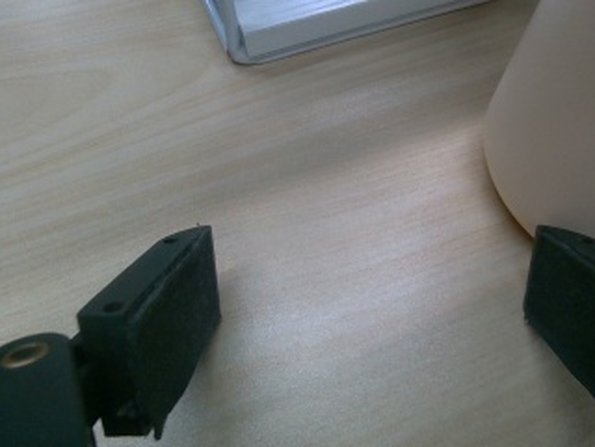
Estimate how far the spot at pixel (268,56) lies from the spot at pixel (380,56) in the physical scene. 1.6 inches
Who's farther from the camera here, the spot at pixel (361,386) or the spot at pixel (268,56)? The spot at pixel (268,56)
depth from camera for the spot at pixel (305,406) 3.6 inches
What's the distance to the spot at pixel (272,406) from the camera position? 3.7 inches
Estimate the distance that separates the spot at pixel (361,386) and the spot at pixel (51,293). 3.3 inches
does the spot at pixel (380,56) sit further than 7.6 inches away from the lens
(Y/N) N
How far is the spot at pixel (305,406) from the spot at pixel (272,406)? 0.3 inches
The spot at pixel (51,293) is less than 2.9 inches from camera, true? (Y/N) N
